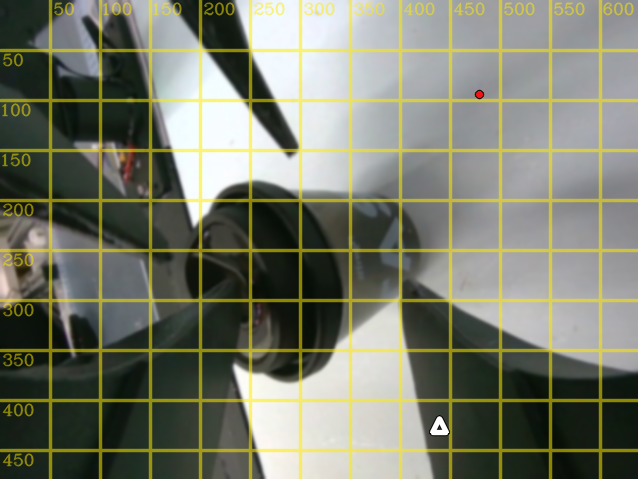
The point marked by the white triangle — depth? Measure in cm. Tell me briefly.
About 10.2 cm from the camera.

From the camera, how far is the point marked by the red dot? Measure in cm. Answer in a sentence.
It's 19.2 cm away.

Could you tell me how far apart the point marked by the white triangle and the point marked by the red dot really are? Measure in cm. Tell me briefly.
About 15.8 cm, straight-line.

